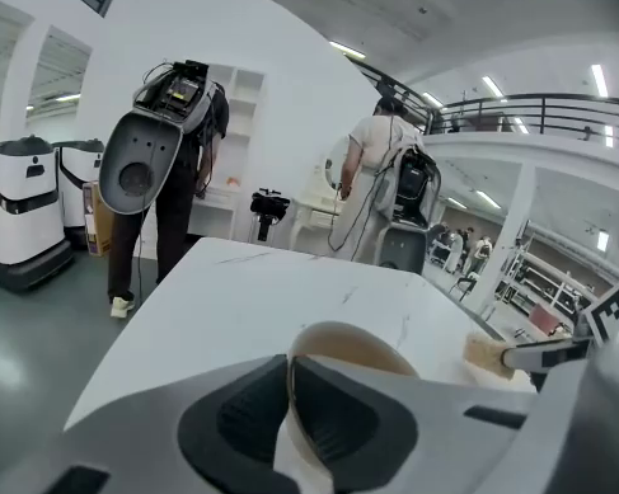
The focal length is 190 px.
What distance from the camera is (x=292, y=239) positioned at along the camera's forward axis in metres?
1.877

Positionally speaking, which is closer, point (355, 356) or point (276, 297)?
point (355, 356)

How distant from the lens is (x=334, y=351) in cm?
13.7

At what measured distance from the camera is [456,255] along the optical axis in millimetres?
5339

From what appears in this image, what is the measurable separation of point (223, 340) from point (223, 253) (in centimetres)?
23.9

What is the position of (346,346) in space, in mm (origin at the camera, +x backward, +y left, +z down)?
(-140, -30, 78)

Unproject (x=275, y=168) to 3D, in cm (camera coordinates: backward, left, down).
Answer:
(-195.0, 35.1, -84.1)

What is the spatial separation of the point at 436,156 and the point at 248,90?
3.882m

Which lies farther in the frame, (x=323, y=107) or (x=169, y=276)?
(x=323, y=107)

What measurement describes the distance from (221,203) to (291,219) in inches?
32.10

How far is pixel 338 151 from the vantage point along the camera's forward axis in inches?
83.22

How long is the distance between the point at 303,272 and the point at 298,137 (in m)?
1.933

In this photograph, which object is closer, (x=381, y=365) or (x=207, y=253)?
(x=381, y=365)

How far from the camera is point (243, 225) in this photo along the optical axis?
6.764 ft

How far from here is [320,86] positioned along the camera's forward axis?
177.7 centimetres

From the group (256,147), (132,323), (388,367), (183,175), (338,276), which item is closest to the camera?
(388,367)

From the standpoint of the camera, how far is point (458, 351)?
27.9 cm

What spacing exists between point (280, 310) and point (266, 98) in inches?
84.70

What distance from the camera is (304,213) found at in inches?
70.58

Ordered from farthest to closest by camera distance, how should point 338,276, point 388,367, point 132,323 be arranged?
point 338,276 > point 132,323 > point 388,367

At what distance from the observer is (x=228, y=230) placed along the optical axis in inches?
82.76

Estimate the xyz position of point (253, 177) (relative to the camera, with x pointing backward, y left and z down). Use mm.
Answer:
(-1910, 573, -742)

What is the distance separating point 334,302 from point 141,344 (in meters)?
0.291
